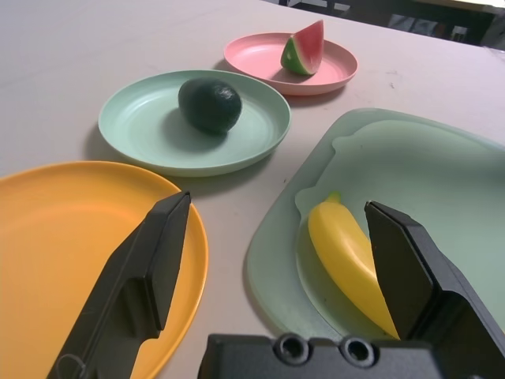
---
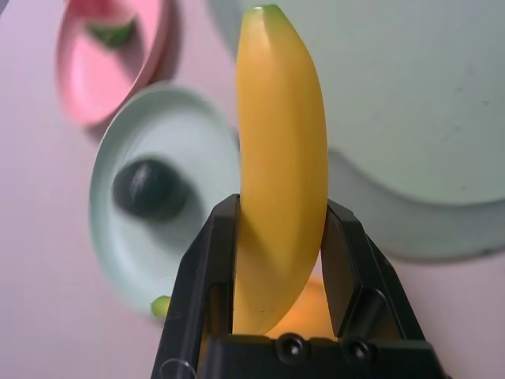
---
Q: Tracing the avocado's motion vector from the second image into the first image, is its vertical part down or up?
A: up
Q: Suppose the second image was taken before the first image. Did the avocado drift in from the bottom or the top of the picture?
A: the bottom
